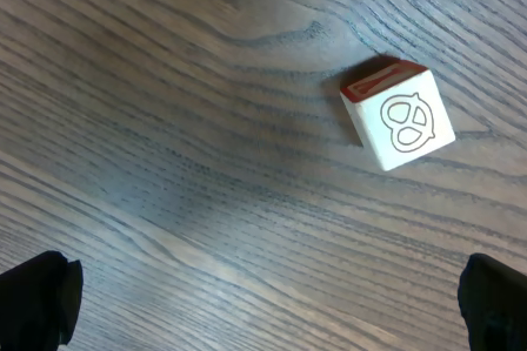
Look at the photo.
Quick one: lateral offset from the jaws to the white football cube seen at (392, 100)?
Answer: Right 5.0 cm.
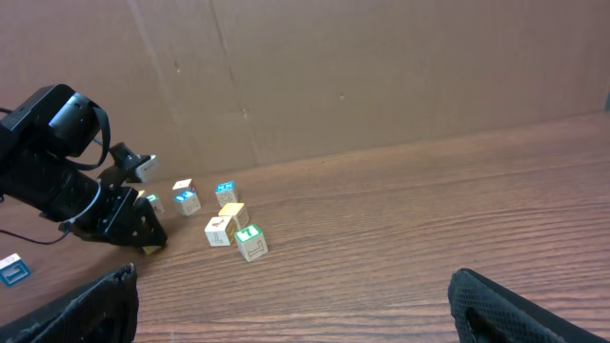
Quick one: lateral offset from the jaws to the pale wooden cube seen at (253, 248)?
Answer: Left 6.3 cm.
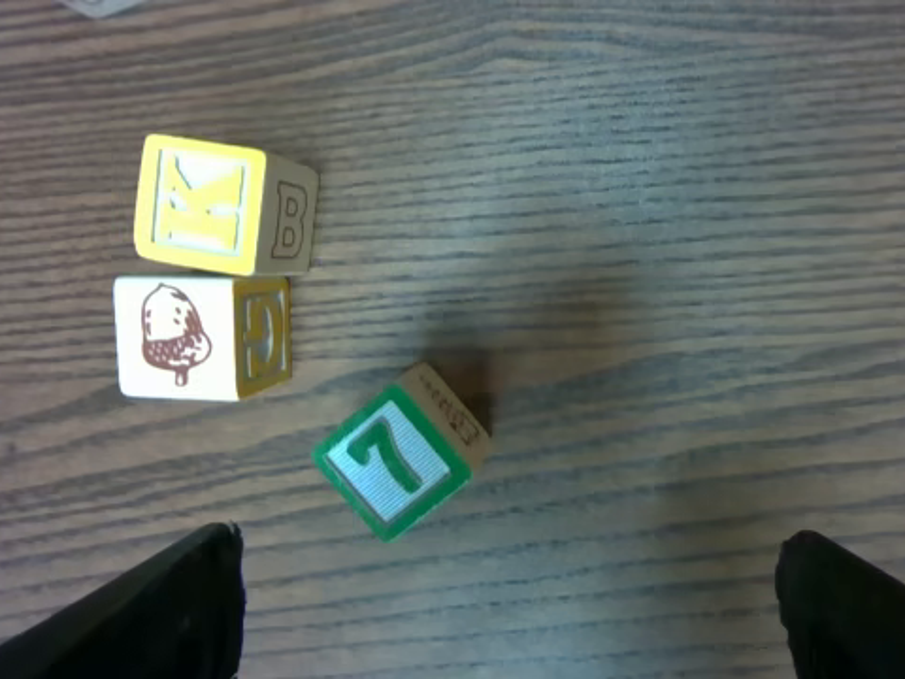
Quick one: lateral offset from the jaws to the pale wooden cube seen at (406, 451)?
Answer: Left 2.9 cm.
